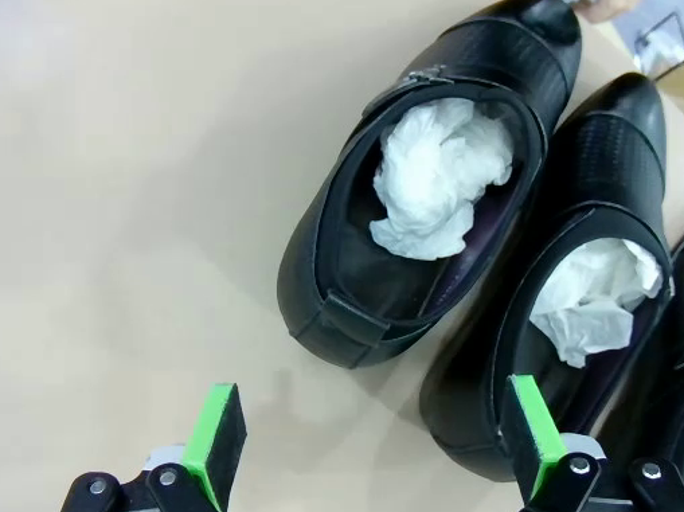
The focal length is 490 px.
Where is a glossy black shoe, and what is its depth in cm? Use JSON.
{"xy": [507, 43], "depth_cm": 24.0}
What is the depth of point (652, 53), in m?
1.248
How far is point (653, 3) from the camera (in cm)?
130.0
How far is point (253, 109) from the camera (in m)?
0.267
